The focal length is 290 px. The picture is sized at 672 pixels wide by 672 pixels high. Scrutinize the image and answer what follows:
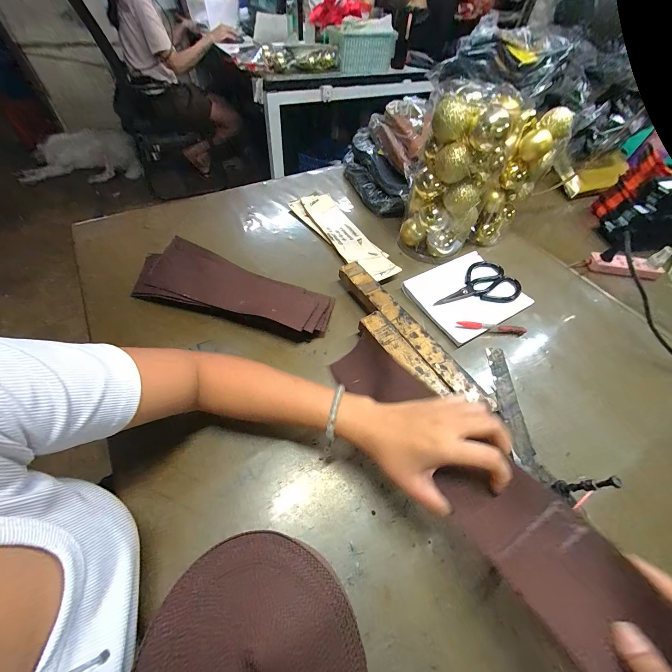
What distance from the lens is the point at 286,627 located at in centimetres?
21.9

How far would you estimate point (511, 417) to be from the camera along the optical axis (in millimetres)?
360

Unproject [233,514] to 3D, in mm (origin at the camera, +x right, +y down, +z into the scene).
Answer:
(-115, 199, 320)

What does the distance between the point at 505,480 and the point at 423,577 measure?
15.9cm

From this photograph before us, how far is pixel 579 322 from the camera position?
54.1 centimetres

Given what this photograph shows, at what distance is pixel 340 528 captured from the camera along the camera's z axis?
12.60 inches

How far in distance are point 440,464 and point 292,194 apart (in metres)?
0.740

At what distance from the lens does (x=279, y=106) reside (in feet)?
4.003

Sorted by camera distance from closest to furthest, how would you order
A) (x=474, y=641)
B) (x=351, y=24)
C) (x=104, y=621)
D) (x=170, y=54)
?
(x=104, y=621)
(x=474, y=641)
(x=351, y=24)
(x=170, y=54)

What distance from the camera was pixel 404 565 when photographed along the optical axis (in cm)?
30.7

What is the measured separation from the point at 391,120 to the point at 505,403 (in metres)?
0.645

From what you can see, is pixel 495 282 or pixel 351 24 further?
pixel 351 24

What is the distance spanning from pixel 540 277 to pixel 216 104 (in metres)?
2.247

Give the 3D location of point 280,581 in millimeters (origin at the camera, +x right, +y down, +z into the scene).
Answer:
(-45, 200, 234)

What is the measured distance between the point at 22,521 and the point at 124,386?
9.7 centimetres

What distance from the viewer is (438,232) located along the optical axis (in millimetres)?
548

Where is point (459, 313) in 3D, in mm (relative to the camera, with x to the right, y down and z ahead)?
(218, -40, 506)

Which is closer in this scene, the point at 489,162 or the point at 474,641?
the point at 474,641

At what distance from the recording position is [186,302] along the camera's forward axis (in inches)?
18.62

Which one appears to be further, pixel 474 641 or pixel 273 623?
pixel 474 641

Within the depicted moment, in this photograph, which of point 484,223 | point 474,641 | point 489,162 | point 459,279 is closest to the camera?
point 474,641

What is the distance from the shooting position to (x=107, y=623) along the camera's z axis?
0.683 feet

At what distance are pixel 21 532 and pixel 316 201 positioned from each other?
2.205 ft
